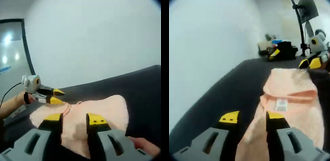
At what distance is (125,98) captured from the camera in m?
0.210

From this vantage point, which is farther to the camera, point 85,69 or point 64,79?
point 64,79

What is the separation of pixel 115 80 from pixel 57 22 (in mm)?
719

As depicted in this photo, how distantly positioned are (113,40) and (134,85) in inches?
13.21

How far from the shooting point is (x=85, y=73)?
0.588m

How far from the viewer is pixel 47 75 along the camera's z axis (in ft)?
2.642

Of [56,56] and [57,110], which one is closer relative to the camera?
[57,110]

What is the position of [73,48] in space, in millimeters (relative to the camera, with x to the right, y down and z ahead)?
(-58, -264, 552)

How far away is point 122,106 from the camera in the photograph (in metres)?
0.145

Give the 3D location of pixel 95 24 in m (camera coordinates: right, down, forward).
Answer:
(0.118, -0.412, 0.404)

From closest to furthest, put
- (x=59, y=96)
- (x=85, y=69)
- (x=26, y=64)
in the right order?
(x=59, y=96), (x=85, y=69), (x=26, y=64)

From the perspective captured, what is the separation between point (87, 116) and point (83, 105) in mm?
132

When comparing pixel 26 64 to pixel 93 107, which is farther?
pixel 26 64

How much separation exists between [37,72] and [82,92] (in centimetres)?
79.1

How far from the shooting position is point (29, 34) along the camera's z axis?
2.387ft

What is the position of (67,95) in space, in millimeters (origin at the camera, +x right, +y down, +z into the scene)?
(-86, 101, 464)

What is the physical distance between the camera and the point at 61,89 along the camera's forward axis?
718mm

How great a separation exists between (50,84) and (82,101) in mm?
637

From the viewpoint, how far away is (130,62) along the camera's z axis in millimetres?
403

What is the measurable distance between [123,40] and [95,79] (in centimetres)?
37.3

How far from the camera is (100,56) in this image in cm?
48.4

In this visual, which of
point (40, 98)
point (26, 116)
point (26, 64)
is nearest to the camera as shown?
point (40, 98)

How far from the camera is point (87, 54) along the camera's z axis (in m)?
0.522
